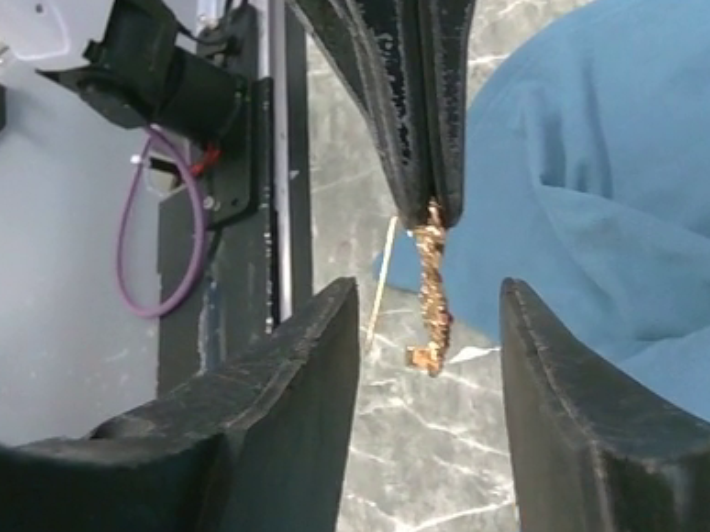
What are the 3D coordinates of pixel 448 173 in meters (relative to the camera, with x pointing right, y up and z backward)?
(0.020, 0.019, -0.149)

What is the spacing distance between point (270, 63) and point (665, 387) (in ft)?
1.370

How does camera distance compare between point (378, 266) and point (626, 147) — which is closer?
point (626, 147)

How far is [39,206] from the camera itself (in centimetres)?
78.4

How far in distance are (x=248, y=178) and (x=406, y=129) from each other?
1.396 feet

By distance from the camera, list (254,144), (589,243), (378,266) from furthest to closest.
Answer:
(254,144) → (378,266) → (589,243)

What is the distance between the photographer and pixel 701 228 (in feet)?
1.078

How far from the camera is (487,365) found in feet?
1.298

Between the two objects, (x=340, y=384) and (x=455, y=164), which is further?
(x=455, y=164)

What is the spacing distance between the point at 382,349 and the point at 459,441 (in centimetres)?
7.8

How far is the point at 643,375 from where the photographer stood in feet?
0.986

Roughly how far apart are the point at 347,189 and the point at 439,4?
0.370 m

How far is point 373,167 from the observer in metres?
0.489

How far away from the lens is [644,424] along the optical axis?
7.4cm

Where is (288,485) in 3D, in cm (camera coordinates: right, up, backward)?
(-0.8, -2.6, -9.2)

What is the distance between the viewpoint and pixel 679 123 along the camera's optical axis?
0.348m

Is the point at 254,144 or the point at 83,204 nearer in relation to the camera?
the point at 254,144

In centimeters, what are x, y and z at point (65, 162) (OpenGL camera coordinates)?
(-29.3, 10.7, -77.3)

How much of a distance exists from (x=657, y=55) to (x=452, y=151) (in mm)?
274

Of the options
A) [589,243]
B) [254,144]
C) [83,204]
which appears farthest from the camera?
[83,204]

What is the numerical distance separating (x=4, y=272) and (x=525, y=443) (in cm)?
79.2

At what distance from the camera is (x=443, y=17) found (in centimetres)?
13.2

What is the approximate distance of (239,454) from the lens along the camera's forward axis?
0.072m
